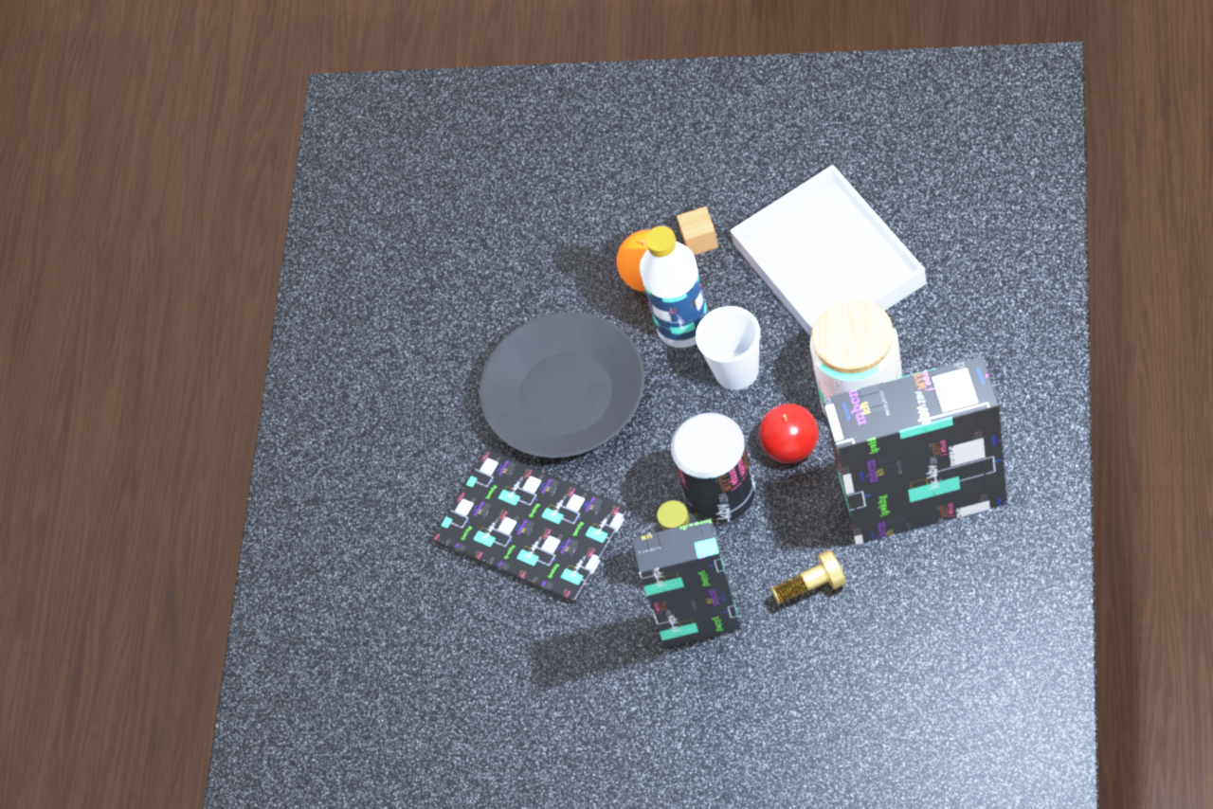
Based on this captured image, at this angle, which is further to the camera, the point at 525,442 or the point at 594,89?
the point at 594,89

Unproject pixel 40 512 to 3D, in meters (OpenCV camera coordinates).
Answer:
(-0.755, 0.143, 3.743)

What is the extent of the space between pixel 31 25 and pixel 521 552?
1638 mm

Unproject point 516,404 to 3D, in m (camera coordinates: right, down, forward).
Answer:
(-0.096, 0.001, 2.995)

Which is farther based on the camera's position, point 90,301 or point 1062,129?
point 90,301

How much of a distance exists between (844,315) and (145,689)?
121.3cm

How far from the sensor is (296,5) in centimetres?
409.8

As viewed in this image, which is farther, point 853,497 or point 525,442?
point 525,442

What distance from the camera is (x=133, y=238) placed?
3.940 m

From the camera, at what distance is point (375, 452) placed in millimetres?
3001

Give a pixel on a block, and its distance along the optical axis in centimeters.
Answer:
[697, 230], 303.3 centimeters

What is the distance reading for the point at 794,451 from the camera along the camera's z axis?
287.4cm

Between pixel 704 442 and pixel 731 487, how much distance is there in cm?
5.4

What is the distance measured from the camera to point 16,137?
4.061 m

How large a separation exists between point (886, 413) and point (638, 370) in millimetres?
371

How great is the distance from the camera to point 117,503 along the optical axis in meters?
3.730

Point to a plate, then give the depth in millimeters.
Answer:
[562,385], 3000 millimeters

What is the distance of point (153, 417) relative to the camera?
3.788 m

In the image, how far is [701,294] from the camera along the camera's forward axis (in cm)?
295.5
